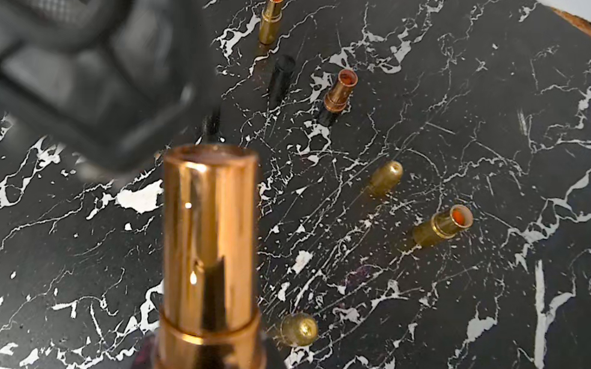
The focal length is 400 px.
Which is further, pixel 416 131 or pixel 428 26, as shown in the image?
pixel 428 26

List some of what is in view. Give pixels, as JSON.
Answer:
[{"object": "shiny copper lipstick tube", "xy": [208, 259]}]

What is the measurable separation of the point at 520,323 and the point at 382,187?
0.458 feet

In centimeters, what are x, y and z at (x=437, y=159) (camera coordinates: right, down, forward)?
(12.9, -2.5, 41.5)

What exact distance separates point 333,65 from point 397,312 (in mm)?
224

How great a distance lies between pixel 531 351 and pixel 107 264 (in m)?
0.34

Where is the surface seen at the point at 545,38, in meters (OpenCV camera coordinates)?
(0.271, -0.155, 0.497)

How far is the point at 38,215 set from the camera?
312 mm

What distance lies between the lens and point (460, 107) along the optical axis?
0.44 m

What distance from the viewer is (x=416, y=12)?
475mm

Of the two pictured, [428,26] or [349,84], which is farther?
[428,26]

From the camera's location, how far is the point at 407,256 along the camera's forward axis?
0.38m

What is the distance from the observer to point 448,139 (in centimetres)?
42.6

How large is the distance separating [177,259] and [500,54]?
19.42 inches

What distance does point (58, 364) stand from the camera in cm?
28.6

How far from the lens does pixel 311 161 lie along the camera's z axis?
15.18 inches

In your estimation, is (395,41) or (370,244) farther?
(395,41)

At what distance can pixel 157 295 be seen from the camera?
0.32m
